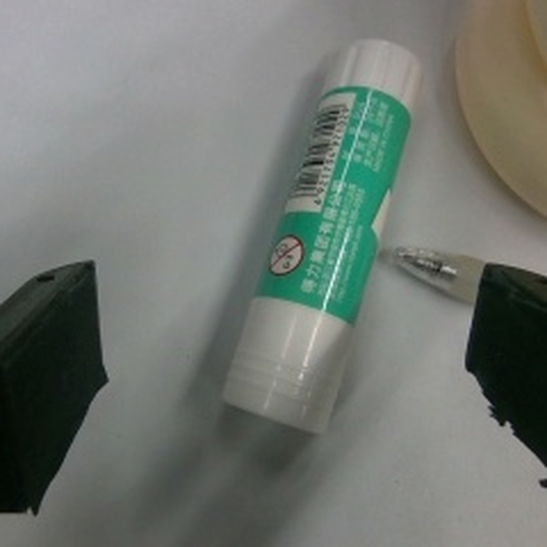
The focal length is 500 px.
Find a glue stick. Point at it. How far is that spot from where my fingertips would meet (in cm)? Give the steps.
Where the fingertips would meet: pixel (281, 307), depth ≈ 11.4 cm
Glue stick: pixel (304, 308), depth ≈ 10.8 cm
Ahead = object depth − fingertip depth = 10.8 − 11.4 = -0.6 cm
Right of the fingertips ≈ 0.5 cm
Down from the fingertips ≈ 0.0 cm
Straight-line distance = √(ahead² + right² + down²) = √((-0.6)² + 0.5² + 0.0²) = 0.8 cm
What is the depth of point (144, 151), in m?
0.139
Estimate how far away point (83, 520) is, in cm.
12.0
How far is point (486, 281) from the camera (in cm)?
8.9
